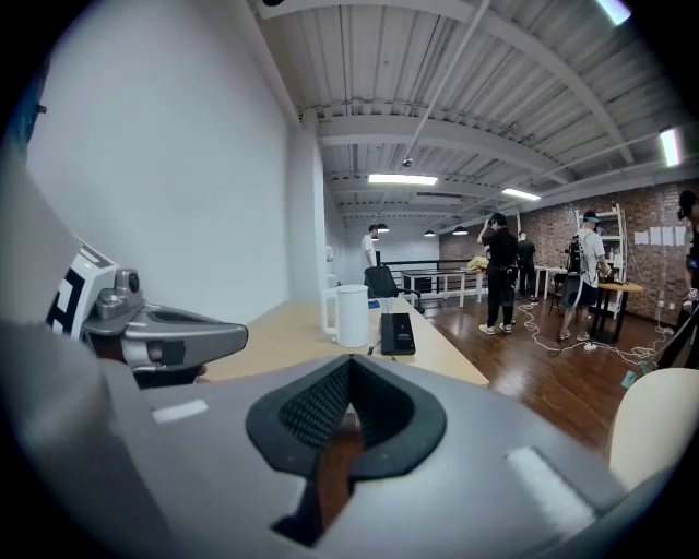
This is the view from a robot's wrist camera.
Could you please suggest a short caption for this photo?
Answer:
Gripper view of a busy workshop
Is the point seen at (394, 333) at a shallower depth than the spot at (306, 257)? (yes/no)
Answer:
Yes.
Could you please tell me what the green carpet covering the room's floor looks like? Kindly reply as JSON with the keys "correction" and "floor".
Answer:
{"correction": "The floor is not covered in green carpet.", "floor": "shiny brown, wood-look flooring"}
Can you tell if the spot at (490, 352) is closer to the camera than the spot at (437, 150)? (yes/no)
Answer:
Yes.
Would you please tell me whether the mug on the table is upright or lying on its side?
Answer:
Upright
